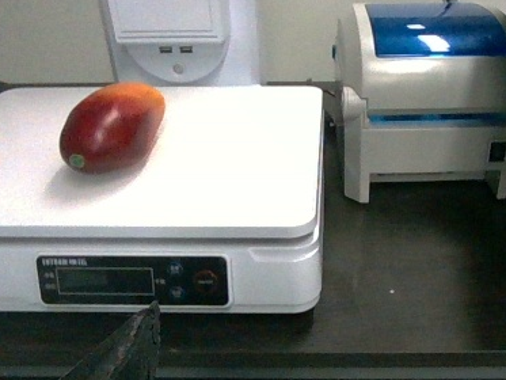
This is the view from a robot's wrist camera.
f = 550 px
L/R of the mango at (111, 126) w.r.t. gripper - Left
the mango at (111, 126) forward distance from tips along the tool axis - 29 cm
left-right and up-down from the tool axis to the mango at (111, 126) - Left 17 cm, down 8 cm
